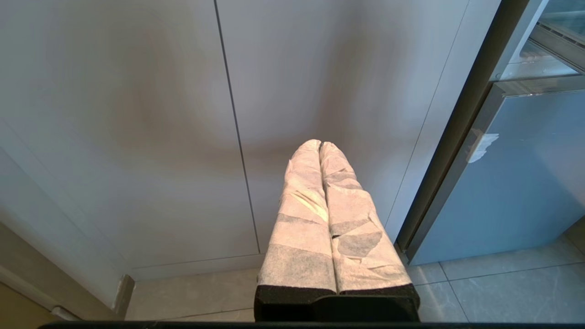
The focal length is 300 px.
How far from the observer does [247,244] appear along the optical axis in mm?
1073

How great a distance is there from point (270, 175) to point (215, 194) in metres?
0.168

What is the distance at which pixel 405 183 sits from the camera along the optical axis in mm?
923

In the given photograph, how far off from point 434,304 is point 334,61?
99.6 centimetres

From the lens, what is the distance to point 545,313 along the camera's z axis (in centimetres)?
107.8

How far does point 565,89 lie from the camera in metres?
0.641

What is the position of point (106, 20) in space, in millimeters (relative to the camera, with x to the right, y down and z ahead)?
(-295, -236, 492)

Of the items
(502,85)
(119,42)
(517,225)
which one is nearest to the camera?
(119,42)

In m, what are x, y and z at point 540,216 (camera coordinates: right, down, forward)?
(0.880, 0.178, 1.032)

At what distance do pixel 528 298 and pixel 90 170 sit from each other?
59.45 inches

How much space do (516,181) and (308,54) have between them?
722 mm

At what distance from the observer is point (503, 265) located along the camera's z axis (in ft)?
3.935

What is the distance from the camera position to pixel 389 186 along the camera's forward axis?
925 millimetres

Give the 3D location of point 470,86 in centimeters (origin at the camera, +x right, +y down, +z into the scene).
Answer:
(43.1, -18.7, 70.3)

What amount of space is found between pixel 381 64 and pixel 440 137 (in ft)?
1.011

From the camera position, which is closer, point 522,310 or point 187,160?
point 187,160

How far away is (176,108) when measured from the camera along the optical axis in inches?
24.76

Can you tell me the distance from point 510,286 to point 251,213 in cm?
104.6

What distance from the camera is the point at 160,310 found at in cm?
110.4

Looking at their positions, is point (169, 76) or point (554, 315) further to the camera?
point (554, 315)

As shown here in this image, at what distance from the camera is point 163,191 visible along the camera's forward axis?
0.808 m

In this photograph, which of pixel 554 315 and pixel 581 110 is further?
pixel 554 315

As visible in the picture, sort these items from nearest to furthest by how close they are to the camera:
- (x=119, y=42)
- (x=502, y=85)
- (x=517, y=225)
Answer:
(x=119, y=42) < (x=502, y=85) < (x=517, y=225)
